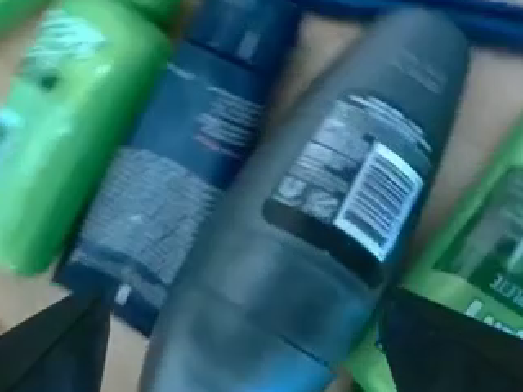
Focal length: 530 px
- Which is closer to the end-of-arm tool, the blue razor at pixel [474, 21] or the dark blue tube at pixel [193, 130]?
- The dark blue tube
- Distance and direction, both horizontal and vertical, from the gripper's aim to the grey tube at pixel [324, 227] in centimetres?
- Right by 1.6 centimeters, up by 1.5 centimeters
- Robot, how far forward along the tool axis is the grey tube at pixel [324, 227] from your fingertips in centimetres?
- 0.7 centimeters
